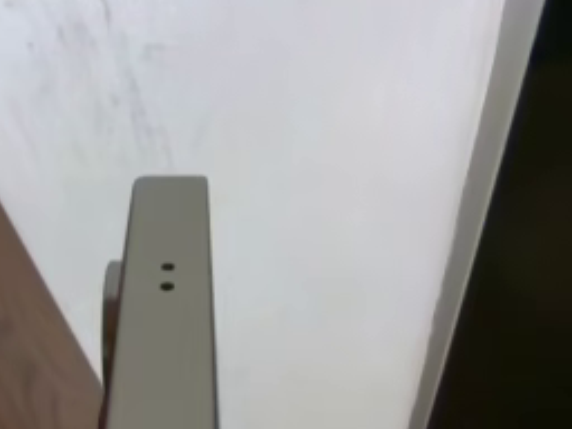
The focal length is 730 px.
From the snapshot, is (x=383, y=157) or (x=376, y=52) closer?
(x=376, y=52)

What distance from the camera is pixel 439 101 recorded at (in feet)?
1.501

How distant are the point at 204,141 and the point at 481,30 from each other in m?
0.188

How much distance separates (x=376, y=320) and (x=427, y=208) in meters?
0.163

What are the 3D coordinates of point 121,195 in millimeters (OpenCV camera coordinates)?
(-130, -15, 561)

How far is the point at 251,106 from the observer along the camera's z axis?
0.471 meters

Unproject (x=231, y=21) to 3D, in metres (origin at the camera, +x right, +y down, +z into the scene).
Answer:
(-0.033, -0.109, 0.420)

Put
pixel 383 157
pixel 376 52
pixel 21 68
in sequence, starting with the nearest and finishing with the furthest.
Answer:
1. pixel 376 52
2. pixel 21 68
3. pixel 383 157

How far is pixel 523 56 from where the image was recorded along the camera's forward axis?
1.409 ft

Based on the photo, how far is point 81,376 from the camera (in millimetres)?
800

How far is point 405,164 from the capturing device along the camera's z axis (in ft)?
1.655

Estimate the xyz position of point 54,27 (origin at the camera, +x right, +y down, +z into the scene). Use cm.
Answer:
(-14.1, -11.3, 43.4)

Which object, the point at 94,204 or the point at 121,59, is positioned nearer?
the point at 121,59

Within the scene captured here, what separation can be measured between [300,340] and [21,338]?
268 millimetres

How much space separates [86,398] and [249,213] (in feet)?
1.276

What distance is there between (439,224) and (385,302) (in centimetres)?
11.6

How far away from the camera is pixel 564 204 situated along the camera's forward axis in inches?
53.47

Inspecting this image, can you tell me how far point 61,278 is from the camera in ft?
2.222

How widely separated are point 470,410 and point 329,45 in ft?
2.586

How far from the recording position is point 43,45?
17.54 inches

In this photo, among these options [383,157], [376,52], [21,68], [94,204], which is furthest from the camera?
[94,204]

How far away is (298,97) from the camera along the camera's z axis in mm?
463
